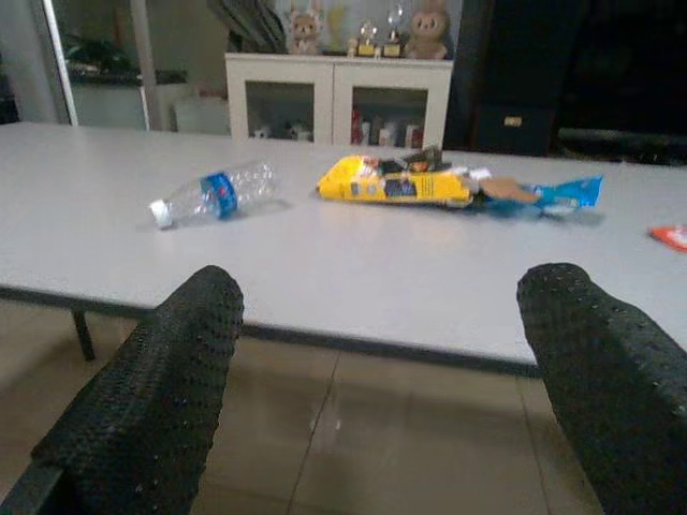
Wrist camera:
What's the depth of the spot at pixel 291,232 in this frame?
0.48 meters
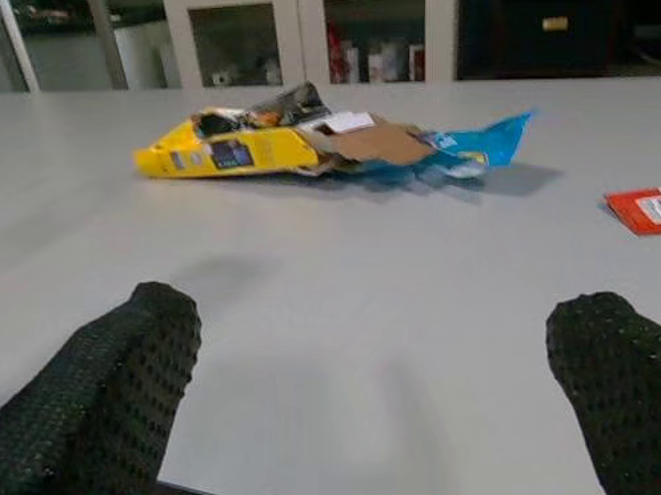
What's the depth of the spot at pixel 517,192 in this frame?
0.40 meters
